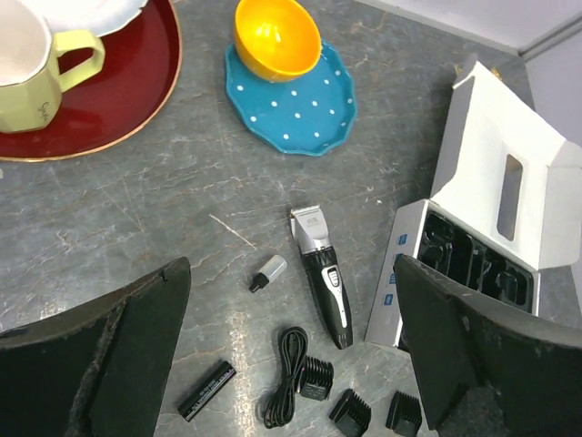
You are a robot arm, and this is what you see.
how much deeper in the frame is the short black cylinder located at [206, 390] than the spot at [409, 268]
A rough figure will do.
234 millimetres
Which is nearer in depth, the spot at [135, 219] or the spot at [472, 315]?
The spot at [472, 315]
Which has more distance from the camera: the spot at [328, 258] or the spot at [536, 156]?
The spot at [536, 156]
How far back from the lens is the spot at [511, 421]? A rough figure will do.
72 millimetres
Checking: how far is the spot at [445, 152] from my camera right now? A rough figure will do.
516 millimetres
